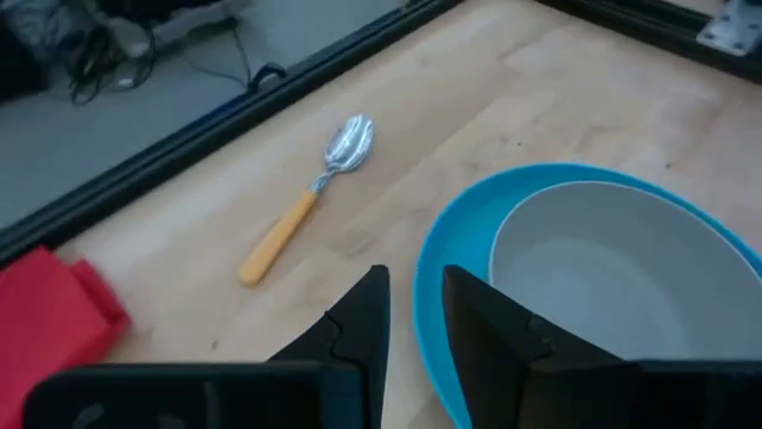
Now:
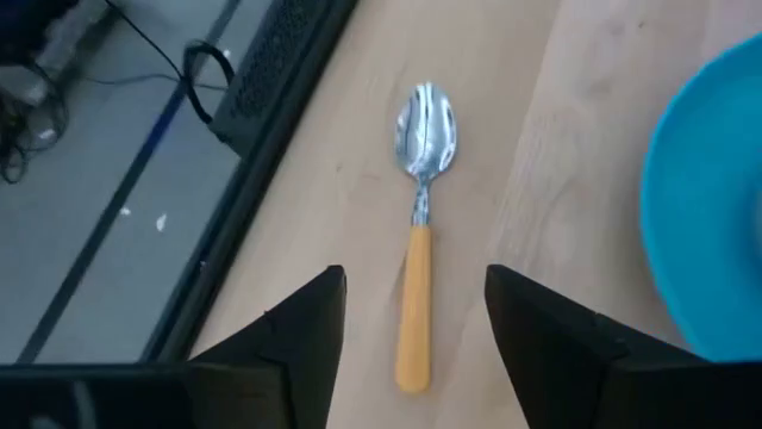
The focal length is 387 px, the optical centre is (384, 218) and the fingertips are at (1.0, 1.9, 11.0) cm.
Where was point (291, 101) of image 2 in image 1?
[284, 92]
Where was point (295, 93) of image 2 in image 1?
[290, 88]
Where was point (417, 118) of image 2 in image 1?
[348, 127]
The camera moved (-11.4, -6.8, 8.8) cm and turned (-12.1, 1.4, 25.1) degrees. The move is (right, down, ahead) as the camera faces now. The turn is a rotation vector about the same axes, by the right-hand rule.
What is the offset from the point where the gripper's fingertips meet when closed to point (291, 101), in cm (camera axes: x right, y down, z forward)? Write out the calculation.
Same point in image 1: (284, 92)
Lens distortion: small
Corrected for the turn = (284, 92) rotated by (12.1, -1.4, -25.1) degrees = (198, 59)
Parallax in x = 198 − 291 = -93 px
Pixels from centre = 198 − 384 = -186 px
Depth = (focal length × move right − pixels from centre × move ahead) ÷ parallax = (387 × (-11.4) − (-186) × 8.8) ÷ (-93) = (-4411.8 − (-1636.8)) ÷ (-93) = -2775 ÷ (-93) = 29.8 cm
Right of the camera = (x − centre x) × depth ÷ focal length = (291 − 384) × 29.8 ÷ 387 = -7.2 cm
Down from the camera = (y − centre y) × depth ÷ focal length = (101 − 218) × 29.8 ÷ 387 = -9.0 cm
From the fingertips = (right, down, depth) − fingertips = (-7.2, -9.0, 29.8) − (1.0, 1.9, 11.0) = (-8.2, -10.9, 18.8) cm
Would closing now pinch that exact spot? no
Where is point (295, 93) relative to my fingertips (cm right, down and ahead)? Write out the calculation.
Same point in image 1: (290, 88)
Lens distortion: small
Corrected for the turn = (290, 88) rotated by (12.1, -1.4, -25.1) degrees = (202, 52)
Parallax in x = 202 − 295 = -93 px
Pixels from centre = 202 − 384 = -182 px
Depth = (focal length × move right − pixels from centre × move ahead) ÷ parallax = (387 × (-11.4) − (-182) × 8.8) ÷ (-93) = (-4411.8 − (-1601.6)) ÷ (-93) = -2810.2 ÷ (-93) = 30.2 cm
Right of the camera = (x − centre x) × depth ÷ focal length = (295 − 384) × 30.2 ÷ 387 = -6.9 cm
Down from the camera = (y − centre y) × depth ÷ focal length = (93 − 218) × 30.2 ÷ 387 = -9.8 cm
From the fingertips = (right, down, depth) − fingertips = (-6.9, -9.8, 30.2) − (1.0, 1.9, 11.0) = (-7.9, -11.7, 19.2) cm
Would closing now pinch that exact spot? no
